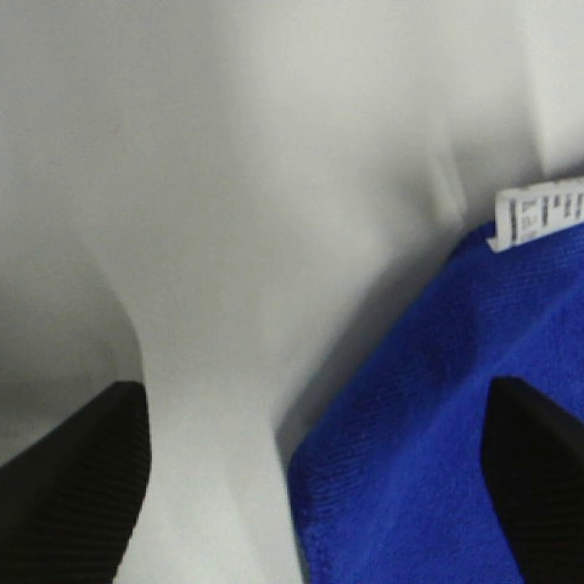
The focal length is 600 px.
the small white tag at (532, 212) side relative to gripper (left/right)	Right.
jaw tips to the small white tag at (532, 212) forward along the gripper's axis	22mm.
